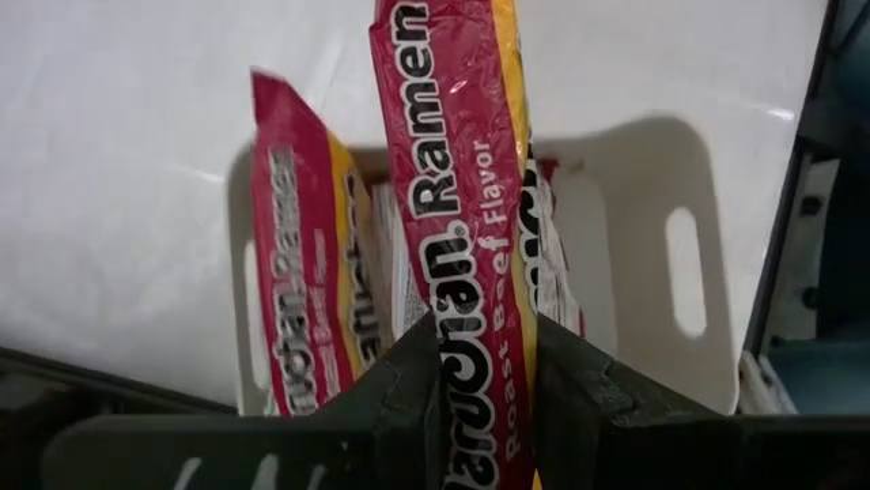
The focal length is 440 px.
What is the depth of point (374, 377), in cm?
6.7
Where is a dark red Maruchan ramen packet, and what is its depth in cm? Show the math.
Pixel: (313, 204)
Opposite edges: (256, 245), (358, 237)
Span in the image = √((358 - 256)² + (245 - 237)²) = 102 px
Physical span ≈ 3.1 cm
Distance = focal length · physical span / span in the image = 440 · 3.1 / 102 = 13.4 cm
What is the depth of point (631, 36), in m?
0.274
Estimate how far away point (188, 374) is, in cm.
23.0
